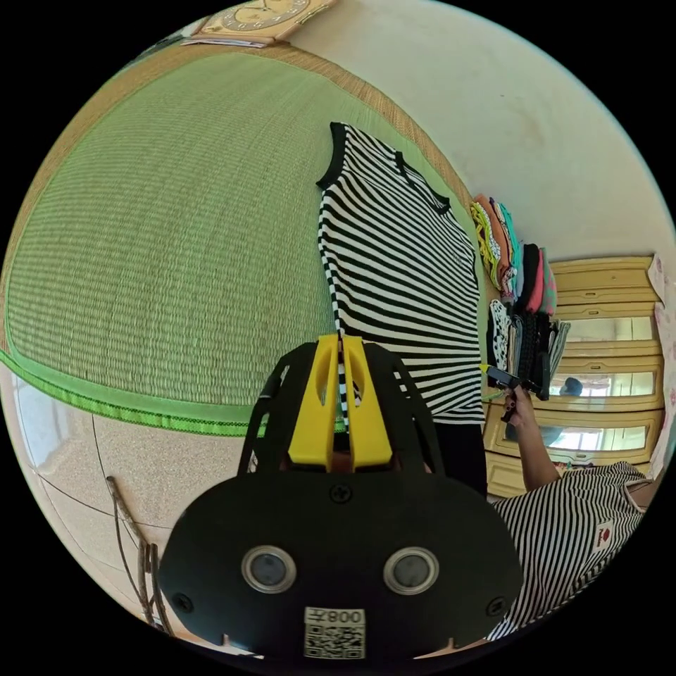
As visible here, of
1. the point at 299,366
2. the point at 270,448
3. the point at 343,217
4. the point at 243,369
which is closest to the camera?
the point at 270,448

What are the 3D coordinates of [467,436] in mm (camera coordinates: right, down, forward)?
(291, 215, 380)

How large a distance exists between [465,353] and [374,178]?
0.407 meters

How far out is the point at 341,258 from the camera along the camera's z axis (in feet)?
0.714

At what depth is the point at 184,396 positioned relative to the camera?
115 mm

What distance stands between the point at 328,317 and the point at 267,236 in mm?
98

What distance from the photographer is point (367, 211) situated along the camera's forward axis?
0.798 feet

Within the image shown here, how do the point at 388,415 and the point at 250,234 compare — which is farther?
the point at 250,234

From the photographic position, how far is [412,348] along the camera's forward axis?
0.923 feet

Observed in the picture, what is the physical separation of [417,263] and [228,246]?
28.0cm

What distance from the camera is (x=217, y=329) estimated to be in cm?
13.3

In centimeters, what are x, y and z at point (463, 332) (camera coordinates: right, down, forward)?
(27.9, -2.7, 40.8)

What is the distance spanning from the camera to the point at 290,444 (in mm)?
65

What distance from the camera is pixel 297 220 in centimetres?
17.9

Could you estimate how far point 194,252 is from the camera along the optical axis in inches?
4.83

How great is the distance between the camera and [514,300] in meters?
0.778

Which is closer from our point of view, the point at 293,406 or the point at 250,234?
the point at 293,406

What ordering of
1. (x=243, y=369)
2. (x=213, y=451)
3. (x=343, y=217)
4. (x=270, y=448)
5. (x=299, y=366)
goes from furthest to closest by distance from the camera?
(x=213, y=451) > (x=343, y=217) > (x=243, y=369) > (x=299, y=366) > (x=270, y=448)

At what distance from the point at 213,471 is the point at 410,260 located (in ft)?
2.822

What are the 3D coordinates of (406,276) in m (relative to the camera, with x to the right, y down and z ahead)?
(0.098, -0.104, 0.284)

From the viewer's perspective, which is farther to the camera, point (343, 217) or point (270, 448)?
point (343, 217)
